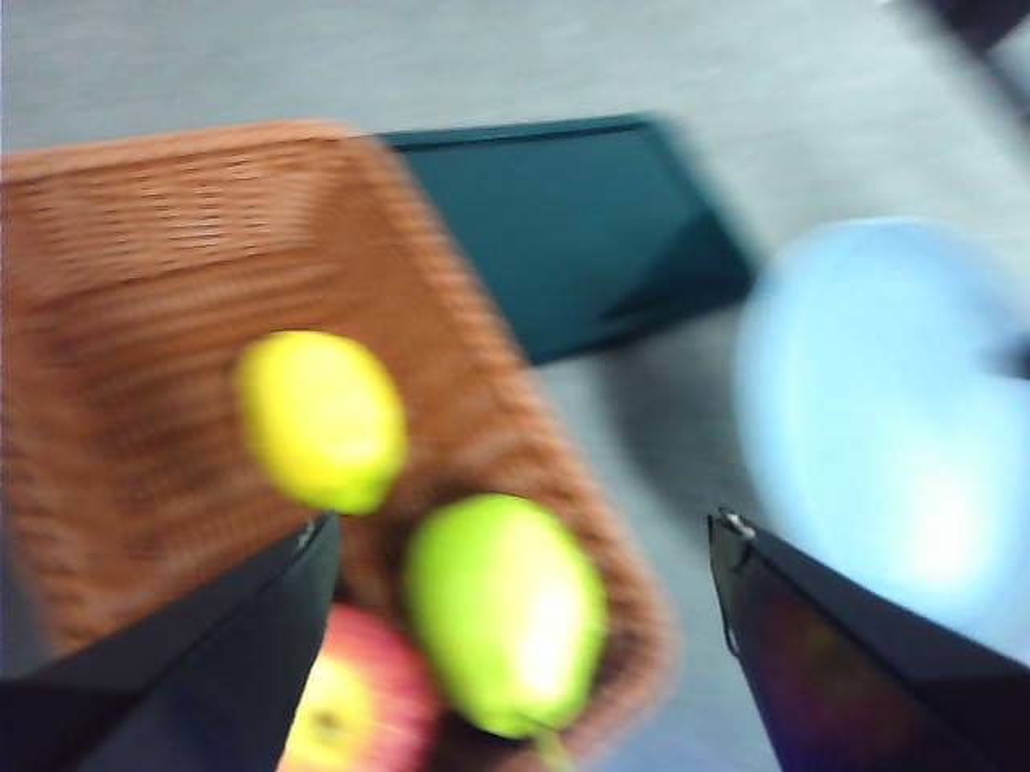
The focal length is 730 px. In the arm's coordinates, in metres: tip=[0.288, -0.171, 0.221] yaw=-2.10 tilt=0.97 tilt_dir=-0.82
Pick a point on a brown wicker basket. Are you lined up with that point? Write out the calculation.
Brown wicker basket: pixel (131, 290)
Spot straight below the gripper: (370, 671)
Error right in the image ≈ -0.114 m
Error up in the image ≈ 0.163 m
Image right, in the arm's axes = (cos(yaw), sin(yaw)) = (cos(-2.10), sin(-2.10)) = (-0.505, -0.863)
Image up, in the arm's axes = (-sin(yaw), cos(yaw)) = (0.863, -0.505)
Move = error right * image right + error up * image up = -0.114 * (-0.505, -0.863) + 0.163 * (0.863, -0.505) = (0.198, 0.016) m
New position = tip + move = (0.288, -0.171) + (0.198, 0.016) = (0.486, -0.155) m
Distance to move = sqrt(0.198^2 + 0.016^2) = 0.199 m
Lined up (within 0.02 m)? 0.199 >= 0.02, so no
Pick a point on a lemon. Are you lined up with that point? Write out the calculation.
Lemon: pixel (324, 418)
Spot straight below the gripper: (370, 671)
Error right in the image ≈ -0.027 m
Error up in the image ≈ 0.091 m
Image right, in the arm's axes = (cos(yaw), sin(yaw)) = (cos(-2.10), sin(-2.10)) = (-0.505, -0.863)
Image up, in the arm's axes = (-sin(yaw), cos(yaw)) = (0.863, -0.505)
Move = error right * image right + error up * image up = -0.027 * (-0.505, -0.863) + 0.091 * (0.863, -0.505) = (0.092, -0.023) m
New position = tip + move = (0.288, -0.171) + (0.092, -0.023) = (0.380, -0.194) m
Distance to move = sqrt(0.092^2 + (-0.023)^2) = 0.095 m
Lined up (within 0.02 m)? 0.095 >= 0.02, so no
